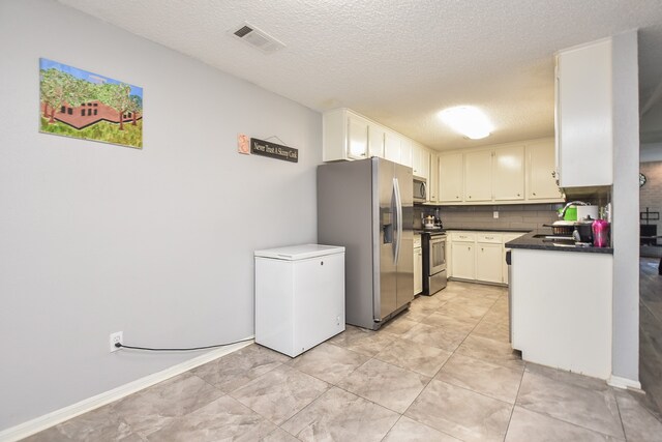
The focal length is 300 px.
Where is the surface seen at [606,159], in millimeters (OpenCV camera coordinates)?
(1866, -413, 2061)

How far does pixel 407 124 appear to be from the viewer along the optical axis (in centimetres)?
401

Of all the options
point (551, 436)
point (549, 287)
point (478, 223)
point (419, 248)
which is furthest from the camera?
point (478, 223)

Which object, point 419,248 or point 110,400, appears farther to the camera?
point 419,248

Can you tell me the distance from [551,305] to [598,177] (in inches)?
37.9

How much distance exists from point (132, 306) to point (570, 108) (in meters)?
3.33

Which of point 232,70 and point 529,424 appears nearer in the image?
point 529,424

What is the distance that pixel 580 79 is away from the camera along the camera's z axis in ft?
7.08

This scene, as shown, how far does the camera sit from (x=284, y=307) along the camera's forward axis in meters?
2.52

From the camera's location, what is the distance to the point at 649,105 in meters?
3.22

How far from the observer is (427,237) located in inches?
171

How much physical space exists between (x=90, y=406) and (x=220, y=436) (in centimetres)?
90

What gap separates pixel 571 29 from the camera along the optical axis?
1.98 metres

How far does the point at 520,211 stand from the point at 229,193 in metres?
4.87

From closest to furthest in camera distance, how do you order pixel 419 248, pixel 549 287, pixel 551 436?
pixel 551 436 < pixel 549 287 < pixel 419 248

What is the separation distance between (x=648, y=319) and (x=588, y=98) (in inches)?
107

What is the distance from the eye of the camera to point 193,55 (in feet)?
7.64

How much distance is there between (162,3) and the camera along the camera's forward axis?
1761mm

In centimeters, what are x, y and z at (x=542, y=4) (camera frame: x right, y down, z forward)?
(123, -125, 177)

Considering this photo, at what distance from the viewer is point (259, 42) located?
2.14 m

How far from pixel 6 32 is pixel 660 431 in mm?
3941

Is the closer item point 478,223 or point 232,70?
point 232,70

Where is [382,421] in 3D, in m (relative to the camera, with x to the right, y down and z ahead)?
(0.28, 1.11, 1.69)
